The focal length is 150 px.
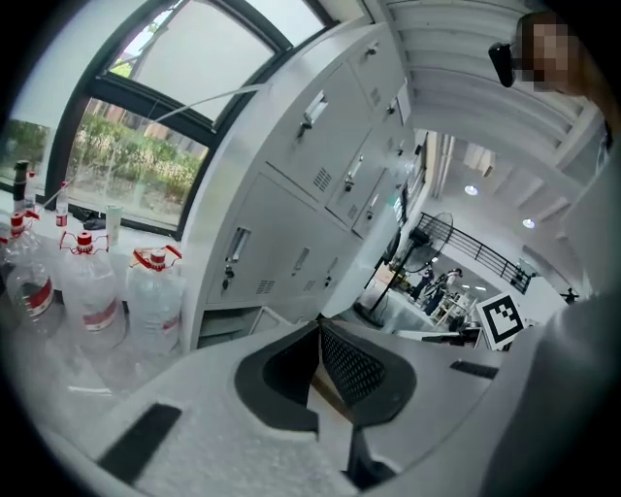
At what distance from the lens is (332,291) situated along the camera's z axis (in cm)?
107.0

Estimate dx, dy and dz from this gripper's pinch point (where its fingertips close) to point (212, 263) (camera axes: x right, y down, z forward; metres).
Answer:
(-0.286, -0.014, 0.244)

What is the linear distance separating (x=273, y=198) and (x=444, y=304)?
16.004ft

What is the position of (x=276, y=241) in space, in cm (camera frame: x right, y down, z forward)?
(-12.8, -2.6, 47.6)

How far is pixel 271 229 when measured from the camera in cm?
44.0

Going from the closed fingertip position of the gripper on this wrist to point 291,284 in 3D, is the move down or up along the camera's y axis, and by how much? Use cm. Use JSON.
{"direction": "down", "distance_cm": 11.2}

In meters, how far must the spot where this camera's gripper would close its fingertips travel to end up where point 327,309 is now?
1.099

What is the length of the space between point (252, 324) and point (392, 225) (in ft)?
4.040

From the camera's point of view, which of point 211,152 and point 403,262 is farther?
point 403,262

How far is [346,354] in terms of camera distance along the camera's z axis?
7.4 cm

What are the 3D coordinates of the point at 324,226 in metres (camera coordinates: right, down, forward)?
(0.041, -0.096, 0.616)

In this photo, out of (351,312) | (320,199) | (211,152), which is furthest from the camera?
(351,312)

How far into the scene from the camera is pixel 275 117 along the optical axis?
0.969 feet

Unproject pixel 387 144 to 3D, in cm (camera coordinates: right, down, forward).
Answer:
(38.2, -55.3, 63.0)

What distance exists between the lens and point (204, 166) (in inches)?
26.52

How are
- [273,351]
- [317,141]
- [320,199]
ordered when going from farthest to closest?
[320,199] → [317,141] → [273,351]

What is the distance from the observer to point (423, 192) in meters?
4.931

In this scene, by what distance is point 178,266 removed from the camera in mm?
544

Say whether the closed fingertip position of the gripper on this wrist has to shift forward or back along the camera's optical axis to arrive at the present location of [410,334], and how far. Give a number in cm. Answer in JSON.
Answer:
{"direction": "forward", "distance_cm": 6.1}

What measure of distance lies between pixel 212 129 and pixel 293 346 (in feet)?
3.515

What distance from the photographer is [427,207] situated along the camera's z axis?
5.365 metres

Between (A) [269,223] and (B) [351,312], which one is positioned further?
(B) [351,312]

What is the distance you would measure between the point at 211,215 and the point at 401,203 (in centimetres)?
438.3

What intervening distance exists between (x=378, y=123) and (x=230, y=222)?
0.724m

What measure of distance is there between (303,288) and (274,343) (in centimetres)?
69.9

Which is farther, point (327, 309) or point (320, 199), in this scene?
point (327, 309)

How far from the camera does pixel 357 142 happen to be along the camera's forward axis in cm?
49.0
